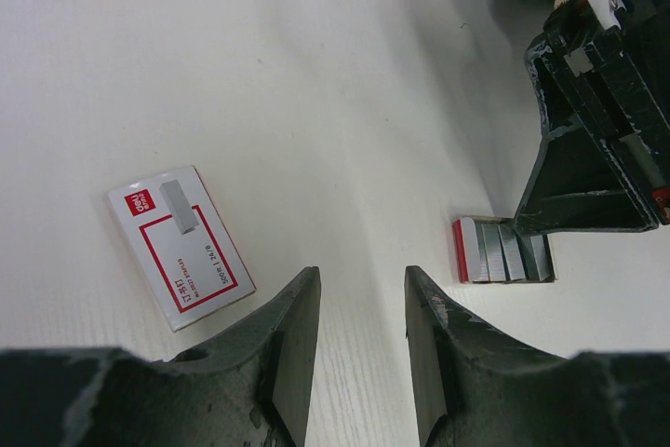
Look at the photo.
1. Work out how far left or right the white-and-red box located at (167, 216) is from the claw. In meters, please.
I'd say 0.088 m to the left.
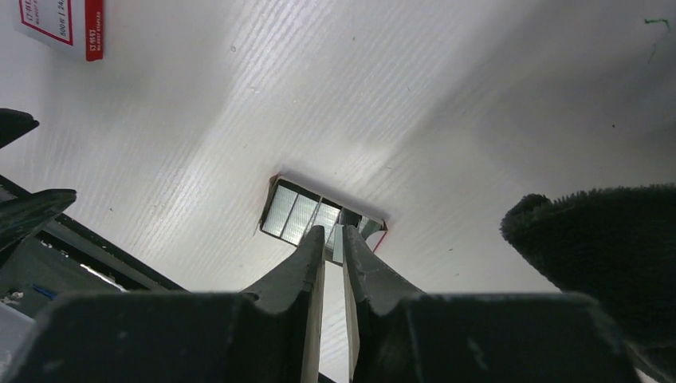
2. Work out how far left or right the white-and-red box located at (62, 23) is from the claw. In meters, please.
I'd say 0.130 m to the left.
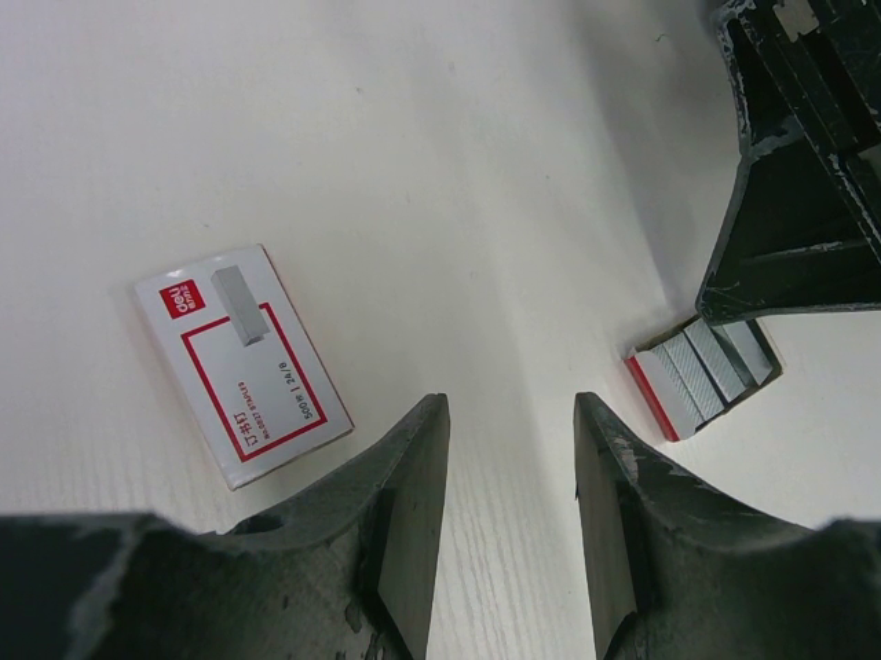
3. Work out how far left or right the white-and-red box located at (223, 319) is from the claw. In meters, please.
I'd say 0.088 m to the left.
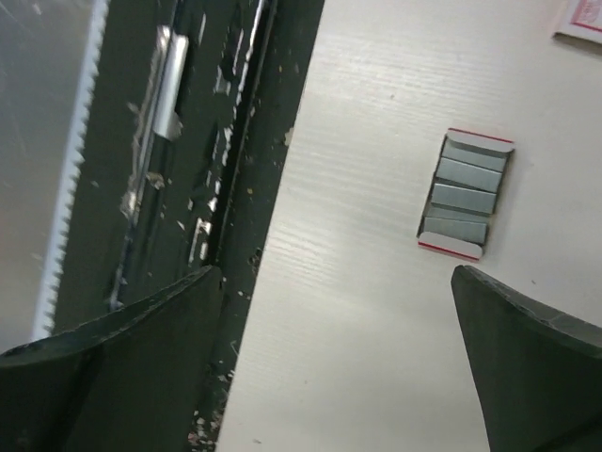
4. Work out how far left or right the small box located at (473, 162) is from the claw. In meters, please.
I'd say 0.081 m to the right.
